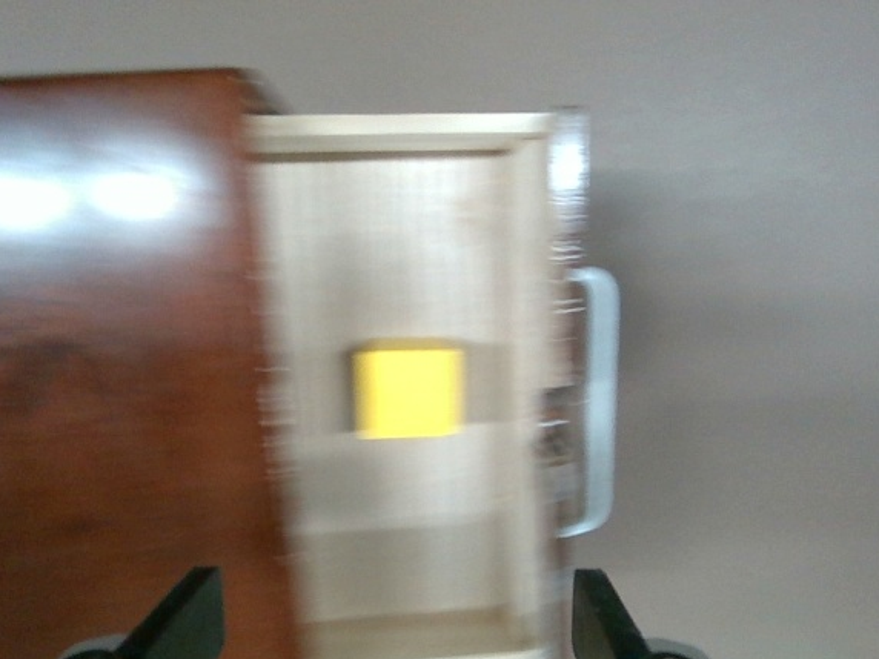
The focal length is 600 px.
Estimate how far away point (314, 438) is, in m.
0.381
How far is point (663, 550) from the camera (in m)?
0.542
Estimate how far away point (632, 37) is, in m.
0.449
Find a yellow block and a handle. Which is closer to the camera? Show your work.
Yellow block: pixel (407, 380), depth ≈ 34.0 cm
Handle: pixel (600, 390), depth ≈ 50.7 cm
Comparison: 34.0 < 50.7
Answer: yellow block
